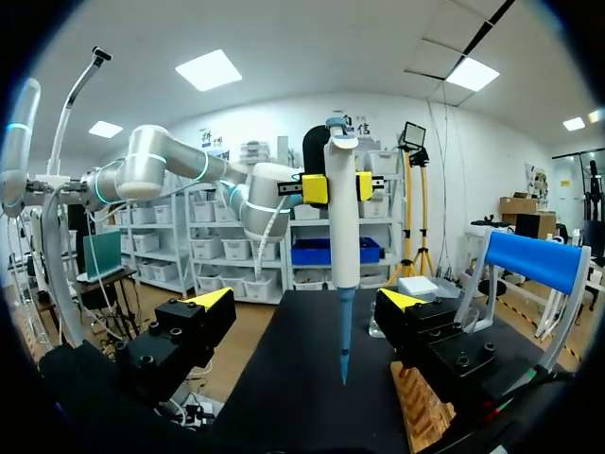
From where the picture was taken, pixel (205, 279) is about 200.1 cm away.
From where the picture was taken, pixel (452, 301) is about 49.5 cm away.
From where the picture was taken, pixel (370, 325) is about 43.4 cm away.
From where the picture was taken, pixel (394, 371) is about 27.8 cm away.
From where the picture was taken, pixel (370, 92) is about 219.9 cm away.
From where the picture was taken, pixel (386, 213) is about 182.4 cm away.
Pixel (394, 371) lies at a distance from pixel (217, 176) of about 73.5 cm.
